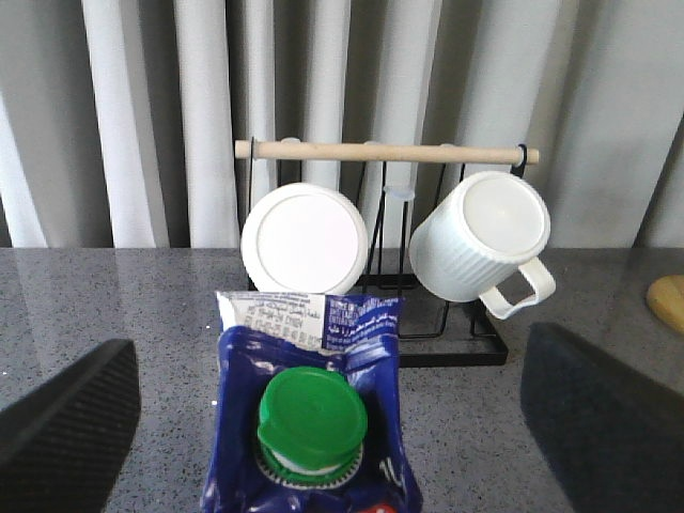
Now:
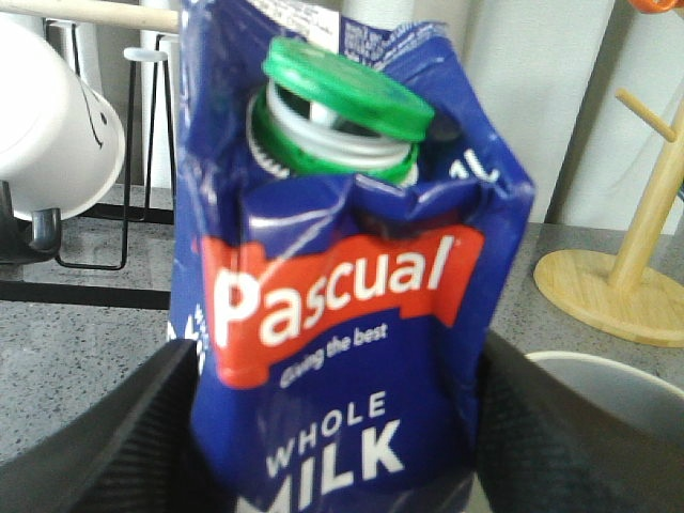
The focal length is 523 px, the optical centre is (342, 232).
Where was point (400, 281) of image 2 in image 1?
out of view
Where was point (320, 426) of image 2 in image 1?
out of view
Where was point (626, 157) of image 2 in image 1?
out of view
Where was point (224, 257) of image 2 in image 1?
out of view
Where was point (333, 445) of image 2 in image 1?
out of view
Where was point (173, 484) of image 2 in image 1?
out of view
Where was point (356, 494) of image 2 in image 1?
out of view
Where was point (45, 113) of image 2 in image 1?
[358, 254]
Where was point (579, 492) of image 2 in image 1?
out of view
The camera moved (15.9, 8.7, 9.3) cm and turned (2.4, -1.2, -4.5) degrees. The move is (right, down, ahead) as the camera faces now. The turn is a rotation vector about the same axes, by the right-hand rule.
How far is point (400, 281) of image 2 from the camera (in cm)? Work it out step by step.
In image 1: out of view, so can't triangulate
Depth ~ 8.1 cm
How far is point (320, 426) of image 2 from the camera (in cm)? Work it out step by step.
In image 1: out of view, so can't triangulate
Depth ~ 8.3 cm
